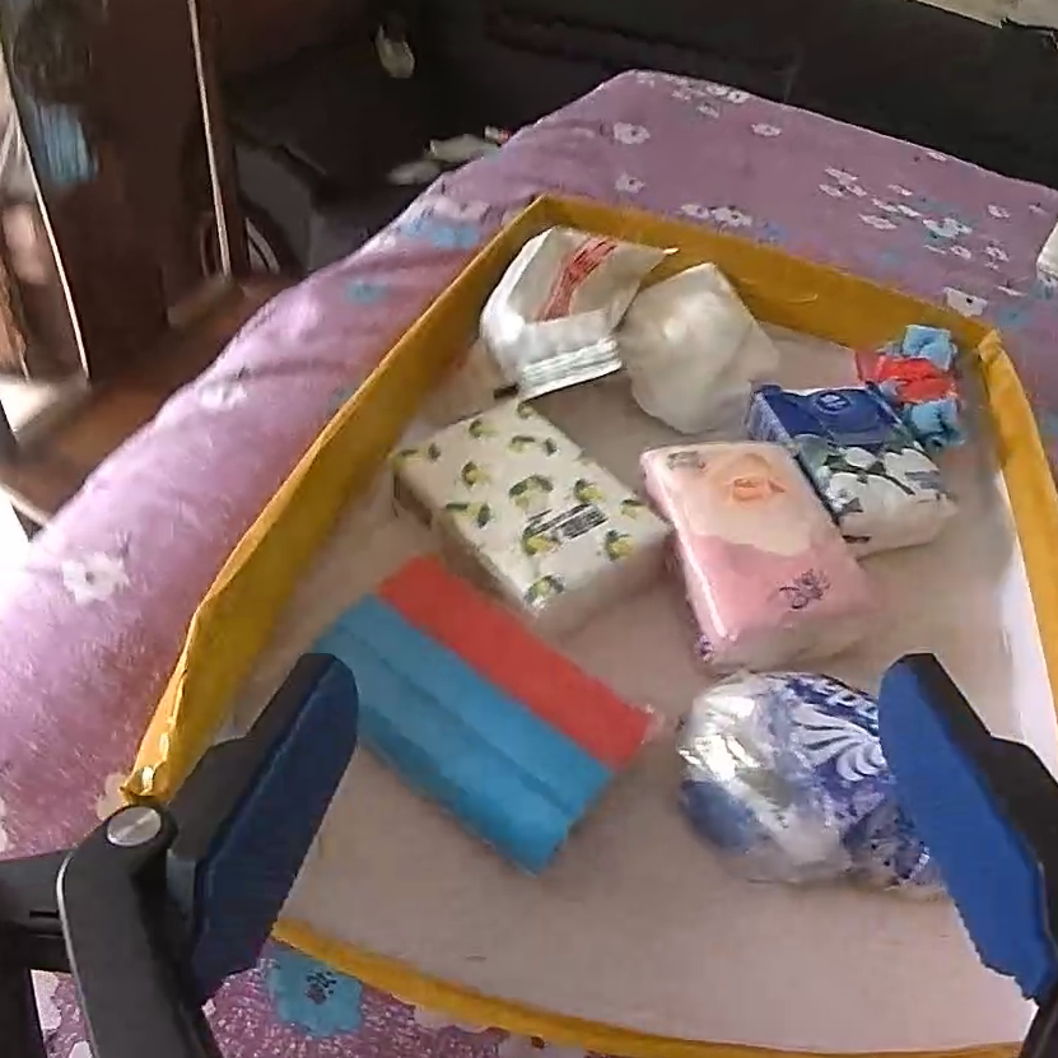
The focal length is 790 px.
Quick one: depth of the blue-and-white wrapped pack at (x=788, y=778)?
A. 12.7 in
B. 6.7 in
B
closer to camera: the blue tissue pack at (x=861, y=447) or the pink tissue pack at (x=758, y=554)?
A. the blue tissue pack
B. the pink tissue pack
B
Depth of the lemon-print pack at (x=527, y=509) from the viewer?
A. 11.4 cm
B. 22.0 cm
B
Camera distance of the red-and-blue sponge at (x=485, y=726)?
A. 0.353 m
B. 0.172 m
B
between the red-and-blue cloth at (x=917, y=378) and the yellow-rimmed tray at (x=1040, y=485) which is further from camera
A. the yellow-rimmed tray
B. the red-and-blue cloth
B
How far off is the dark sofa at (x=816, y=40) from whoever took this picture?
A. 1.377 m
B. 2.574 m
A
